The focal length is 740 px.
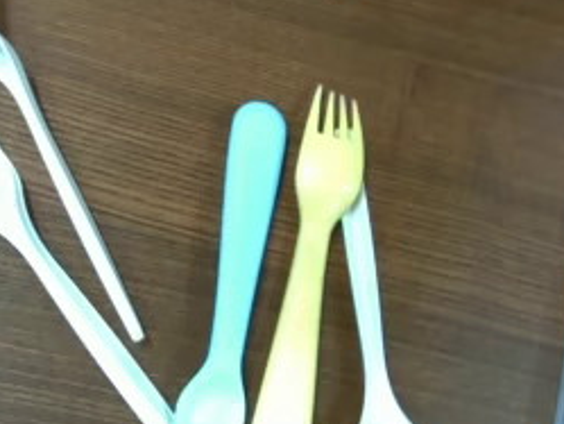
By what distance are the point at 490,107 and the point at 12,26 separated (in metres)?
0.197

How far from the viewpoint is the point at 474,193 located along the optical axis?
312 mm

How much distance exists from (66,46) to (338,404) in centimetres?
17.2

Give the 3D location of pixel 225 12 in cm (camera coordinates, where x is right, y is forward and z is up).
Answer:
(-2.4, 30.5, 8.1)

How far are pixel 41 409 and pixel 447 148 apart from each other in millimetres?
189

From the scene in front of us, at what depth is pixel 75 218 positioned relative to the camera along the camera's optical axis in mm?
264

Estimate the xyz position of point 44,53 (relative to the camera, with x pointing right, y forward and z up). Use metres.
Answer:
(-0.093, 0.280, 0.062)

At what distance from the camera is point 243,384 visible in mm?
266

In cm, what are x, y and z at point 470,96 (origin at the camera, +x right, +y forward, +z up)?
(7.5, 32.4, 4.7)

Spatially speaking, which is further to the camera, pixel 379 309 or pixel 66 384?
pixel 379 309

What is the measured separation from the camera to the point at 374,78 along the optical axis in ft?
1.031

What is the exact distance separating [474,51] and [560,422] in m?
0.154

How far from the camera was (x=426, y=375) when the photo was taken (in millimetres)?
285

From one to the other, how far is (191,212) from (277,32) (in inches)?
3.35

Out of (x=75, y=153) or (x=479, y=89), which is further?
(x=479, y=89)

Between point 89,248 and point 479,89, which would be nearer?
point 89,248

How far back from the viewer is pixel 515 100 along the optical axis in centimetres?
32.9

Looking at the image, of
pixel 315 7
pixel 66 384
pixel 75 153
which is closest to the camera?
pixel 66 384

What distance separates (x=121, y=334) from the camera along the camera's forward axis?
0.850 feet

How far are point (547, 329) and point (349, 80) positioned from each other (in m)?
0.125

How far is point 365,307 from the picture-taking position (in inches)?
11.05

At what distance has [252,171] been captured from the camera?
28.4 cm

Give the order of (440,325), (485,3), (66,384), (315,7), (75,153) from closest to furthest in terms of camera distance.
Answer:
1. (66,384)
2. (75,153)
3. (440,325)
4. (315,7)
5. (485,3)
